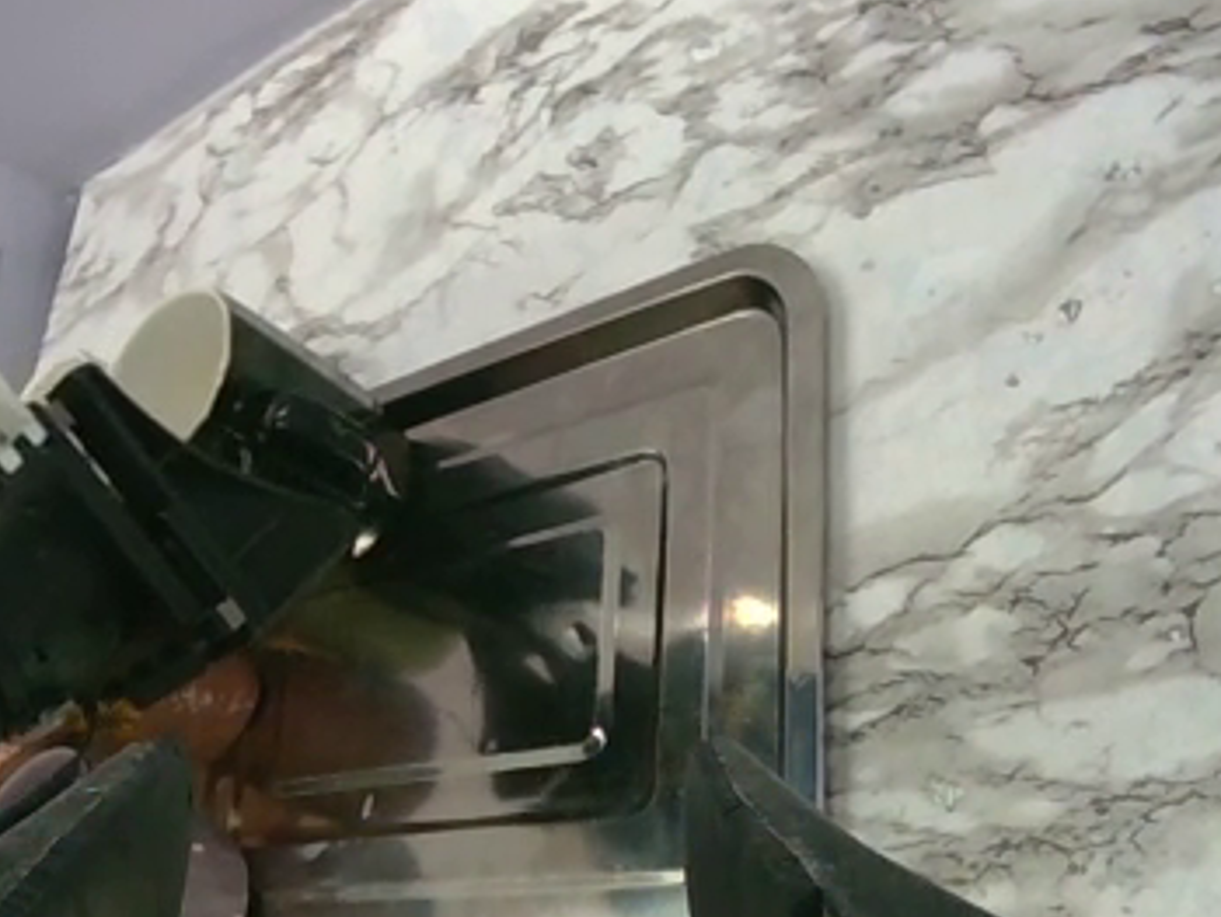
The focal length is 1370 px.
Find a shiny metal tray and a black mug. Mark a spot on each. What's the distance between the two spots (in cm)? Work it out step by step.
Shiny metal tray: pixel (591, 601), depth ≈ 48.6 cm
Black mug: pixel (204, 367), depth ≈ 50.2 cm
Offset across the image ≈ 16.5 cm
Depth offset = 50.2 - 48.6 = 1.6 cm
Distance = √(offset across the image² + depth offset²) = √(16.5² + 1.6²) = 16.6 cm
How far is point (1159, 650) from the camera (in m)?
0.35
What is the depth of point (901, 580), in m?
0.41
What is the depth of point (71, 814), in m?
0.12
